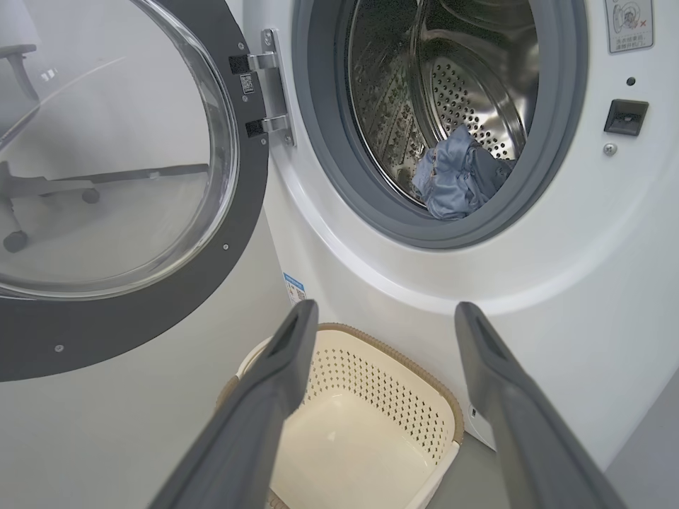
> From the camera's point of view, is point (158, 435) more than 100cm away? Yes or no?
no
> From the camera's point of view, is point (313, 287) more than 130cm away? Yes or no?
no
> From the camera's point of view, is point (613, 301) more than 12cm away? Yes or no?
yes
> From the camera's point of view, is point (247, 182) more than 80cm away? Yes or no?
no
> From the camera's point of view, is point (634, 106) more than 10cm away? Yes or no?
yes
